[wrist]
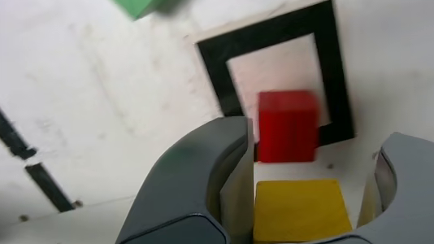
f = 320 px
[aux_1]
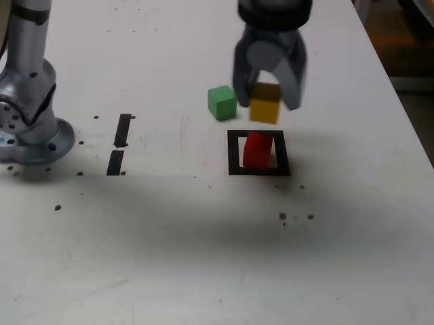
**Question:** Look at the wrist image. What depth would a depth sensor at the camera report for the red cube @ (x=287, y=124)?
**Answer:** 20.8 cm

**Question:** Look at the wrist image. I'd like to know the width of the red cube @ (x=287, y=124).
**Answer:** 3.9 cm

